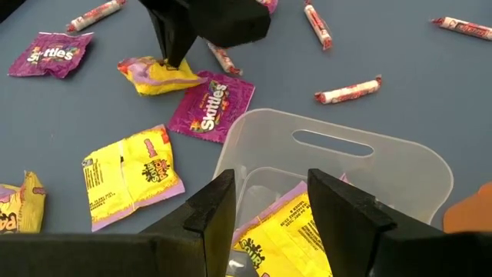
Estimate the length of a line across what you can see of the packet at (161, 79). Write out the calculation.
Real size ~ 3.5 cm
Opposite edges: (160, 60), (163, 93)
Size in pixels = sqrt((163 - 160)**2 + (93 - 60)**2) = 33 px
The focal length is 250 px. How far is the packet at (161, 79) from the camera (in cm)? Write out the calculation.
Distance = focal length * real size / size in pixels = 250 * 3.5 / 33 = 26.5 cm
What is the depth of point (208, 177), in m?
0.23
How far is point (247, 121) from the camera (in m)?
0.17
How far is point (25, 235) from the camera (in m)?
0.04
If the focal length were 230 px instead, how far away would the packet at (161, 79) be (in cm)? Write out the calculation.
Distance = focal length * real size / size in pixels = 230 * 3.5 / 33 = 24.4 cm
